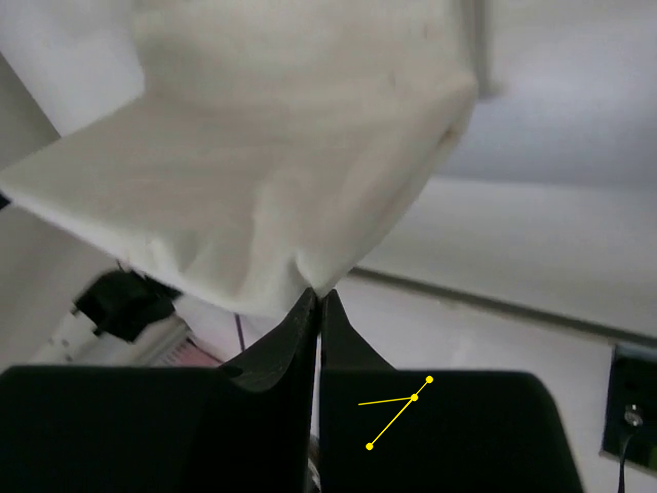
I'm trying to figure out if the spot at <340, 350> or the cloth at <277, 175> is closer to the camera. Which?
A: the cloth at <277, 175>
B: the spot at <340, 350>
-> B: the spot at <340, 350>
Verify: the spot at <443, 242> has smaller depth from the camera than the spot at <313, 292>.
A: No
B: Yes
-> A: No
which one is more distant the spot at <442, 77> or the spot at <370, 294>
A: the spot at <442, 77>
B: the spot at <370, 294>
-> B: the spot at <370, 294>
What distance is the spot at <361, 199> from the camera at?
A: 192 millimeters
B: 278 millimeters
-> A: 192 millimeters
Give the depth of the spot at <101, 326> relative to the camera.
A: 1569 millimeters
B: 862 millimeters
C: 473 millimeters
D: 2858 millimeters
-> C: 473 millimeters
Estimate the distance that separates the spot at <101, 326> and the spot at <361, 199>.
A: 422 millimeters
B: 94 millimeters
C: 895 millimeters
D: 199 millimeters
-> A: 422 millimeters
